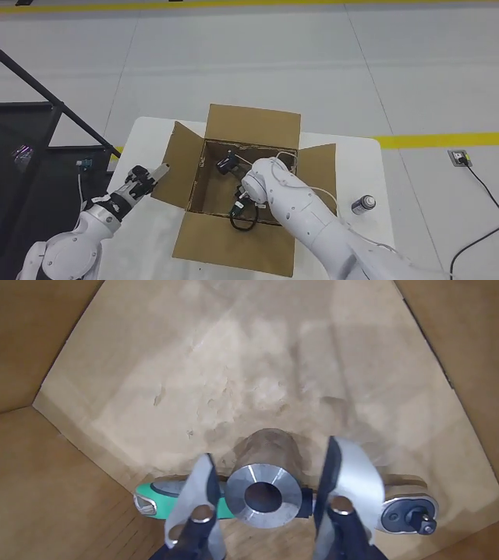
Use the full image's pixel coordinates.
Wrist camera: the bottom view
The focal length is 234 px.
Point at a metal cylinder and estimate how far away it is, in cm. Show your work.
Position in the image: (263, 498)
Edge pixels: (229, 478), (298, 478)
Span in the image = 298 - 229 = 69 px
Actual span ≈ 3.0 cm
Distance = focal length · actual span / span in the image = 234 · 3.0 / 69 = 10.2 cm
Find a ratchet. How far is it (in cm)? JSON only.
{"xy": [408, 516], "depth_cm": 15.0}
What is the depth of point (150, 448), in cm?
16.4
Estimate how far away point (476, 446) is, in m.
0.146
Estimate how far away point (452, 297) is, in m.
0.100
